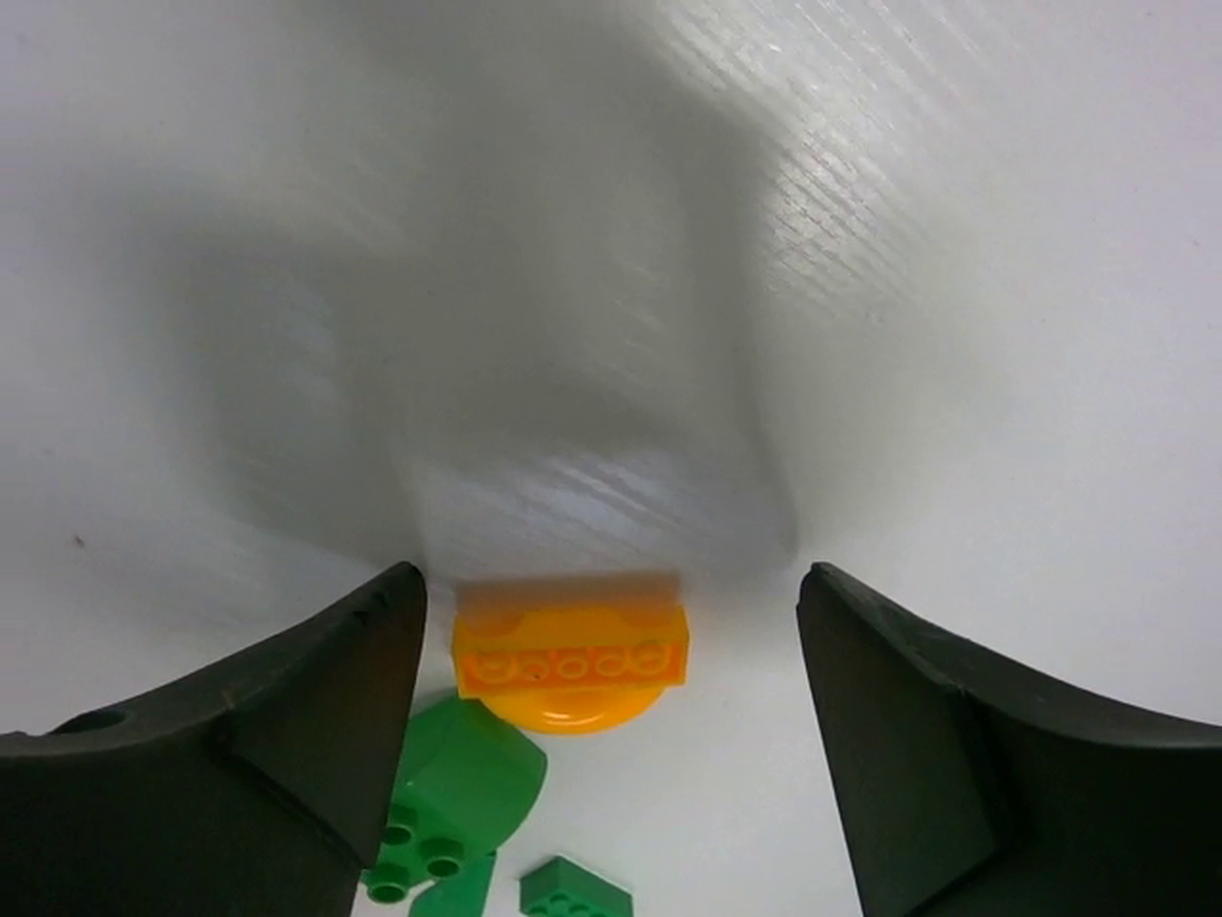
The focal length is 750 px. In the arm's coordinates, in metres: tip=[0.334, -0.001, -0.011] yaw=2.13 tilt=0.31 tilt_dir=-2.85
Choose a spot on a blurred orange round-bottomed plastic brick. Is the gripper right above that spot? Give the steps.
Blurred orange round-bottomed plastic brick: at (569, 667)
Spot straight below the gripper: (608, 566)
Gap right in the picture ≈ -0.009 m
Gap up in the picture ≈ -0.018 m
Picture right, in the arm's axes = (cos(yaw), sin(yaw)) = (cos(2.13), sin(2.13)) = (-0.531, 0.848)
Picture up, in the arm's axes = (-sin(yaw), cos(yaw)) = (-0.848, -0.531)
Move = gap right * picture right + gap up * picture up = -0.009 * (-0.531, 0.848) + (-0.018) * (-0.848, -0.531) = (0.020, 0.002) m
Goal = tip + move = (0.334, -0.001) + (0.020, 0.002) = (0.354, 0.001) m
Distance to move = sqrt(0.020^2 + 0.002^2) = 0.02010 m
Lined up (within 0.02 m)? 0.02010 >= 0.02, so no
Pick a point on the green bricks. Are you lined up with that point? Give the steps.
Green bricks: at (461, 784)
Spot straight below the gripper: (608, 566)
Gap right in the picture ≈ -0.034 m
Gap up in the picture ≈ -0.047 m
Picture right, in the arm's axes = (cos(yaw), sin(yaw)) = (cos(2.13), sin(2.13)) = (-0.531, 0.848)
Picture up, in the arm's axes = (-sin(yaw), cos(yaw)) = (-0.848, -0.531)
Move = gap right * picture right + gap up * picture up = -0.034 * (-0.531, 0.848) + (-0.047) * (-0.848, -0.531) = (0.058, -0.004) m
Goal = tip + move = (0.334, -0.001) + (0.058, -0.004) = (0.392, -0.005) m
Distance to move = sqrt(0.058^2 + (-0.004)^2) = 0.058 m
Lined up (within 0.02 m)? 0.058 >= 0.02, so no
